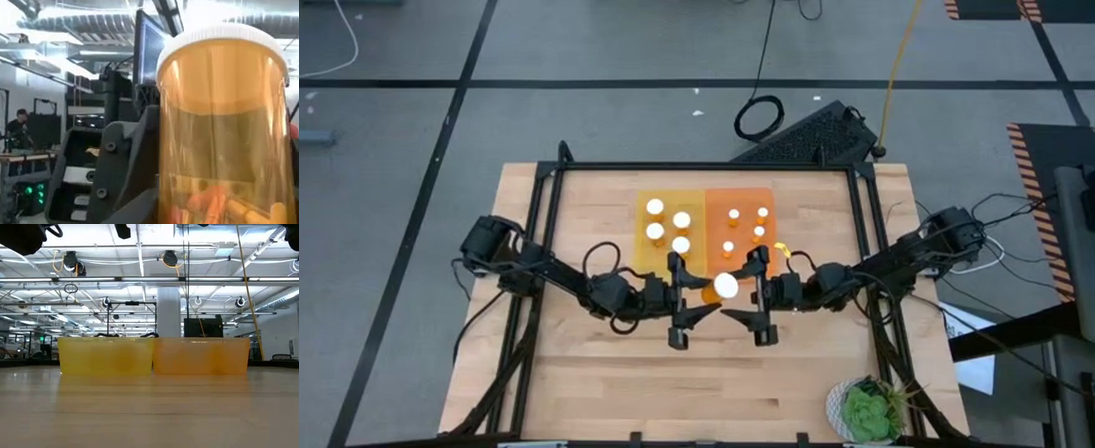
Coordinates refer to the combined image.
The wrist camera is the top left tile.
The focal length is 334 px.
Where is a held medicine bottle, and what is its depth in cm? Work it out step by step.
Pixel: (222, 148)
Opposite edges: (159, 146), (290, 146)
Apparent span = 290 - 159 = 131 px
True span: about 3.8 cm
Depth = focal length * true span / apparent span = 334 * 3.8 / 131 = 9.7 cm
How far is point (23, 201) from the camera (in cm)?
427.7
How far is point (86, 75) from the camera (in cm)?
532.6
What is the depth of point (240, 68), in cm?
9.6
